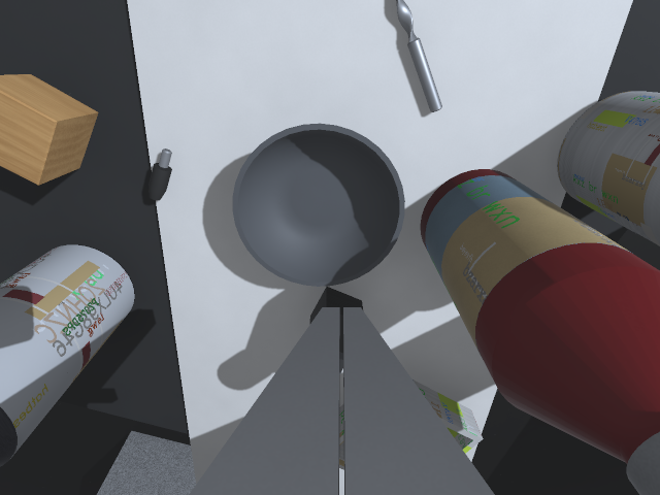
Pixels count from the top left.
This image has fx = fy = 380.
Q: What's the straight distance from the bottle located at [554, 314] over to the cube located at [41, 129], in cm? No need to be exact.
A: 24 cm
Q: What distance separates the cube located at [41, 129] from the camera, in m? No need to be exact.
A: 0.19 m
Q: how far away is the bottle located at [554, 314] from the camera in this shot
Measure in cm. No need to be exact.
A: 12 cm
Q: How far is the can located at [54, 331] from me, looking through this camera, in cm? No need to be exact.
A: 20 cm
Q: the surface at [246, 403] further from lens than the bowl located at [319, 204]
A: yep
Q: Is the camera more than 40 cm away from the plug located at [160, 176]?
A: nope
